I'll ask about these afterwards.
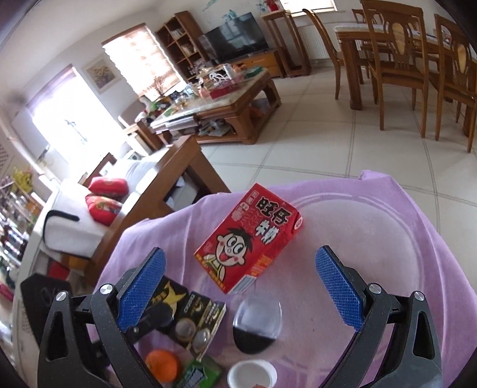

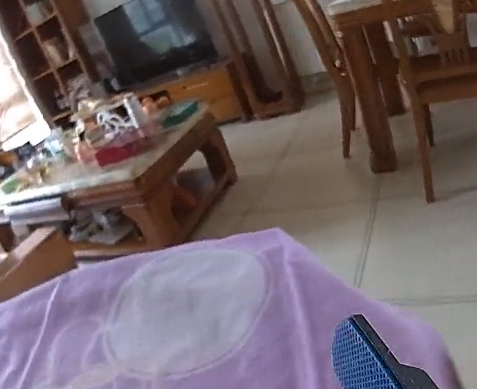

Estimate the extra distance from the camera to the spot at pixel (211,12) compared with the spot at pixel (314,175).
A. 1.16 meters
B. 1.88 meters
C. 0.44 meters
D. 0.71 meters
A
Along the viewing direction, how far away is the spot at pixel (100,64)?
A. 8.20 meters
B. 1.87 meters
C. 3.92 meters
C
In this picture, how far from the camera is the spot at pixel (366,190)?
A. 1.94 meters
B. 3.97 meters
A
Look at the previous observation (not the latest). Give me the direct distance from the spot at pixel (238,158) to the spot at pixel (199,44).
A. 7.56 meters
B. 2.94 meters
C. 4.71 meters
B
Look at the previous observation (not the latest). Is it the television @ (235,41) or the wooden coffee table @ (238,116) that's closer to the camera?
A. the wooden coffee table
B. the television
A
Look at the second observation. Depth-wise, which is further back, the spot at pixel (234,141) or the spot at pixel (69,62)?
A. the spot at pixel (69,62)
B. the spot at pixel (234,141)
A
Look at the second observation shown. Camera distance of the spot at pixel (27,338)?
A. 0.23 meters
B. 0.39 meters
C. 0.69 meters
B
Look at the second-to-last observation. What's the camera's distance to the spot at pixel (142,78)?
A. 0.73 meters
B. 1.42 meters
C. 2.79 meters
C
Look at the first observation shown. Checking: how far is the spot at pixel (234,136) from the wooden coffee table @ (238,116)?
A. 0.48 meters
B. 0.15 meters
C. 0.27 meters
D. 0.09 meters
C
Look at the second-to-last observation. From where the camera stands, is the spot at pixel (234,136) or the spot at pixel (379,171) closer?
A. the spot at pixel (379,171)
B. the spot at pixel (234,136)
A
